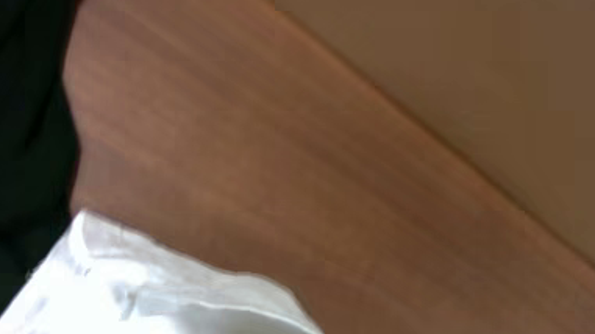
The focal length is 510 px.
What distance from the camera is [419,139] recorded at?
1.607 feet

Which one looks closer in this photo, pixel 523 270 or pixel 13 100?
pixel 13 100

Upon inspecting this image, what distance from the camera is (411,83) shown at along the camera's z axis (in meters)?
0.460

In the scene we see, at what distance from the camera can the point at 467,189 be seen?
1.617ft

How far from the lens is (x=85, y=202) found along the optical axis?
0.356 m

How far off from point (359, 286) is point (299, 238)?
6.5 centimetres

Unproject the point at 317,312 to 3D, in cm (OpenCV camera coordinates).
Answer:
(1.7, 11.3, 38.9)

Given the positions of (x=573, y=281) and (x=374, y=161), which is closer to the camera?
(x=374, y=161)

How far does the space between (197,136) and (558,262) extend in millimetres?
393

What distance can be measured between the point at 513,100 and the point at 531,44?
2.43 inches

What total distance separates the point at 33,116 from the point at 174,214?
0.107 m

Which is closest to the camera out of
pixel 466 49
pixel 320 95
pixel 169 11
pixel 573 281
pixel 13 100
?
pixel 13 100

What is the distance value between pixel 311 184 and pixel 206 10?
0.559 ft

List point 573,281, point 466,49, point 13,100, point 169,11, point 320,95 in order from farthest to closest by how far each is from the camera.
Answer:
point 573,281 → point 320,95 → point 169,11 → point 466,49 → point 13,100

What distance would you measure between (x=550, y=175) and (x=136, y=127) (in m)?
0.362

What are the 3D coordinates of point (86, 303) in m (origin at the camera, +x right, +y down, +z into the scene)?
(-0.121, 0.080, 0.312)

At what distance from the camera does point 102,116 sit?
1.248ft

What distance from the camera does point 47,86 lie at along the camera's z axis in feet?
1.204

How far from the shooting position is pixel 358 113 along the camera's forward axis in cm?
47.1

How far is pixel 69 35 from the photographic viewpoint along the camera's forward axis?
393 millimetres

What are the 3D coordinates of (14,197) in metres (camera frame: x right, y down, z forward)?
(-0.164, 0.019, 0.325)

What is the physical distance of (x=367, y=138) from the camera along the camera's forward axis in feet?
1.526

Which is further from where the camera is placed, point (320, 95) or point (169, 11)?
point (320, 95)
